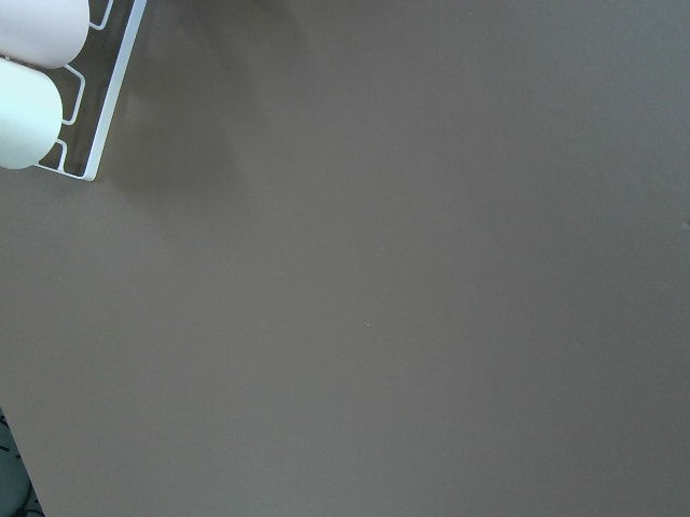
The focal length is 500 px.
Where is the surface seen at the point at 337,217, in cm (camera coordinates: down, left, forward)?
(-3.7, 0.6, 41.3)

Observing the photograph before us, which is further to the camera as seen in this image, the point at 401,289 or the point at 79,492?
the point at 79,492

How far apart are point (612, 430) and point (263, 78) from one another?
39.8 cm

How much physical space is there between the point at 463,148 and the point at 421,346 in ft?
0.53

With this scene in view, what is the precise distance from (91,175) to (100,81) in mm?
81

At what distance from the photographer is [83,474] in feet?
1.46

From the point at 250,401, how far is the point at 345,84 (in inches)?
10.86

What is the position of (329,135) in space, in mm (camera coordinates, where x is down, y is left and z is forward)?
(-104, 13, 414)

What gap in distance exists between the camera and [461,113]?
0.40m

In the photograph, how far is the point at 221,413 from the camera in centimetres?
42.7

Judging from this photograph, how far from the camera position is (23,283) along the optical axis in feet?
1.47

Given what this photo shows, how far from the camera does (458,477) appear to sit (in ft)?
1.32

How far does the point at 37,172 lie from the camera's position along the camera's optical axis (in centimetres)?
44.6

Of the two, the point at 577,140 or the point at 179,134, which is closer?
the point at 577,140

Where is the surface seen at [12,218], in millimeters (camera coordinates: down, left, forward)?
(-39, 300, 450)

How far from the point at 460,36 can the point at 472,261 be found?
18.0 cm

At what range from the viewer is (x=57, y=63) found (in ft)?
1.17

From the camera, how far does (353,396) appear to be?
0.41 meters

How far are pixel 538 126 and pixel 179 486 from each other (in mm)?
422

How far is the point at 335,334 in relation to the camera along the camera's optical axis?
0.41 meters

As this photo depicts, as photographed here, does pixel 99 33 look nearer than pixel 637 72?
No
